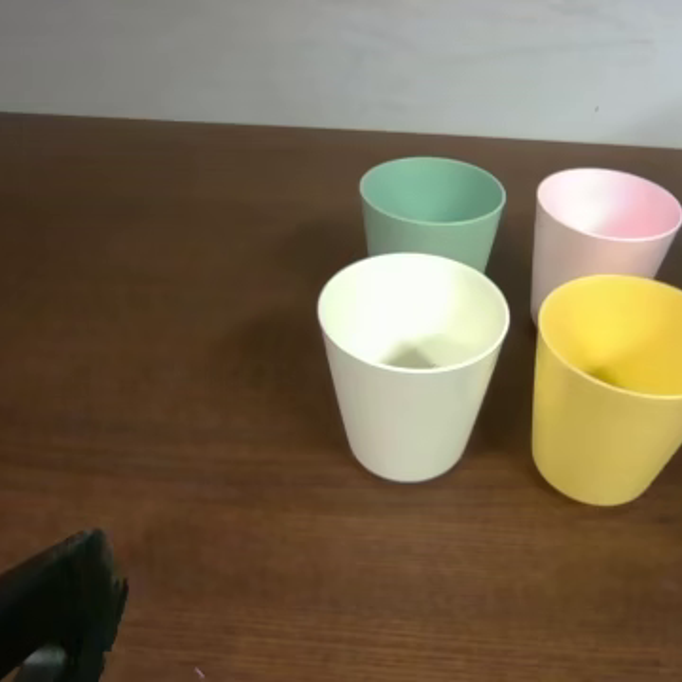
A bar sliding in from the right side of the image would reach which one last, the green cup at (430, 197) or the pink plastic cup at (609, 218)? Answer: the green cup
After a 180-degree roll of the camera about its lens axis, is the green cup at (430, 197) pictured to the left or right of the pink plastic cup at (609, 218)? Answer: right
Is there more horizontal room between the yellow plastic cup at (637, 347) and the right edge of the photo than between it and the left edge? Answer: no
